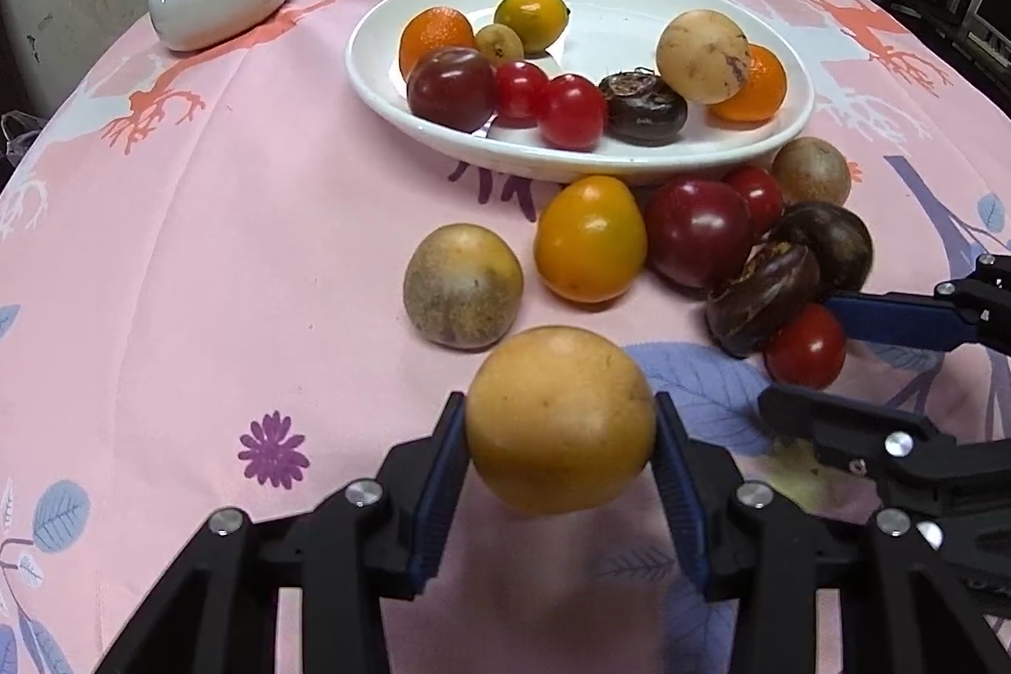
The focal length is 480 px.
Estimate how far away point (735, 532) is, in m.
0.072
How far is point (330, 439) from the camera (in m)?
0.132
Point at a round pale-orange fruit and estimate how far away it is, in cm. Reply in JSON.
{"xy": [763, 91], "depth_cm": 20.2}
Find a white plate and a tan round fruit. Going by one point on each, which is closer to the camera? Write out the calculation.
White plate: pixel (620, 11), depth ≈ 30.6 cm
Tan round fruit: pixel (559, 406), depth ≈ 9.7 cm
Compare the depths: 9.7 < 30.6
Closer to the camera: tan round fruit
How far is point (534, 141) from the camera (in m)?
0.206
